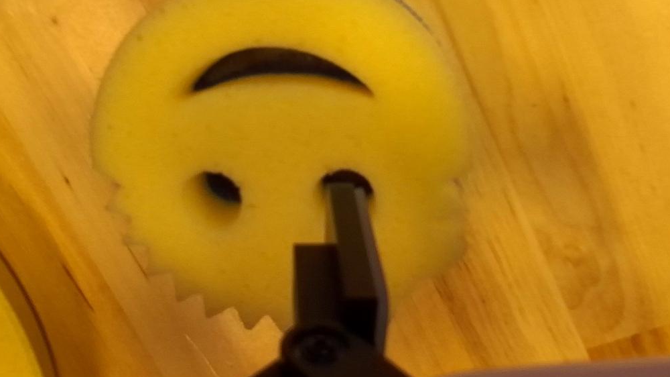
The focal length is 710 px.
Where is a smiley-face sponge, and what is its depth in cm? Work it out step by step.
Position in the image: (282, 80)
Opposite edges: (118, 188), (461, 97)
Span in the image = sqrt((461 - 118)^2 + (188 - 97)^2) = 355 px
Real span ≈ 9.4 cm
Depth = focal length * real span / span in the image = 710 * 9.4 / 355 = 18.8 cm
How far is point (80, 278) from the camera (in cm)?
25.7
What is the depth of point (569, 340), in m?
0.232
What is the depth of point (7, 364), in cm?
27.2
